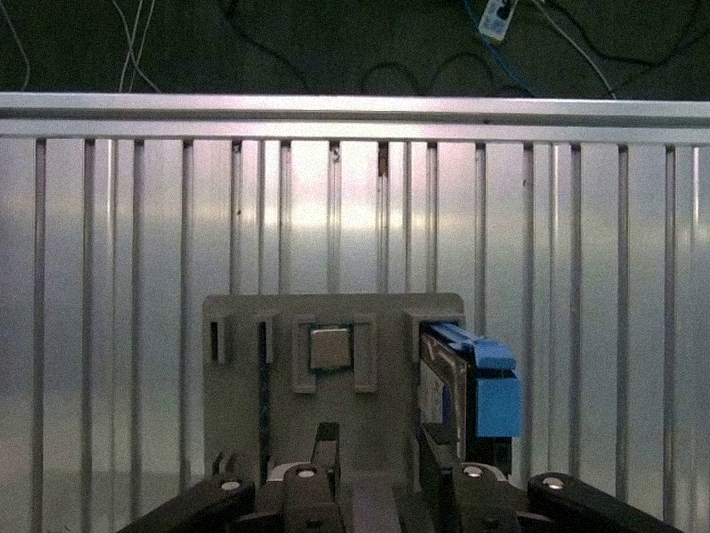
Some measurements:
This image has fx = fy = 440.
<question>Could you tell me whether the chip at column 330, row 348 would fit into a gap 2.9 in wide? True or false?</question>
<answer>true</answer>
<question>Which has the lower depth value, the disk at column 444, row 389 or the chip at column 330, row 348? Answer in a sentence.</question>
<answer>The nearer one is the disk.</answer>
